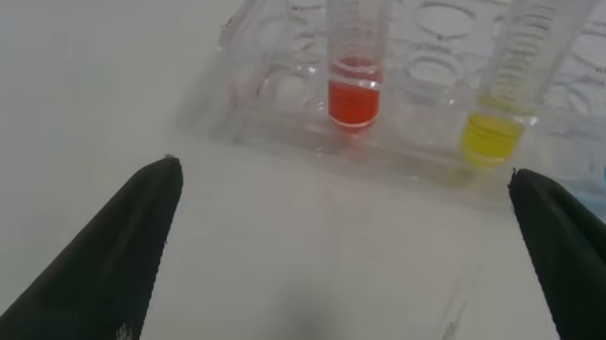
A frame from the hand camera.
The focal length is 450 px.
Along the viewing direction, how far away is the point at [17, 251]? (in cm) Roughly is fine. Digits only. 23
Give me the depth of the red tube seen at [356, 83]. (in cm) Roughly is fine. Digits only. 23
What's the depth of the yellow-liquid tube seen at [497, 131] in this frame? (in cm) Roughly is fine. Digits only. 21
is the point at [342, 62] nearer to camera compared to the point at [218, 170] yes
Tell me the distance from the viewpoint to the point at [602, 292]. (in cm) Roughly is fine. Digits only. 8
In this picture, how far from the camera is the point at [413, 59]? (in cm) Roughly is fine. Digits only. 32
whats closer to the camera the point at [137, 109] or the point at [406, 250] point at [406, 250]
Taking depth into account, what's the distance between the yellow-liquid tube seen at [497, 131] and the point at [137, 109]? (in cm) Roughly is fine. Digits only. 22
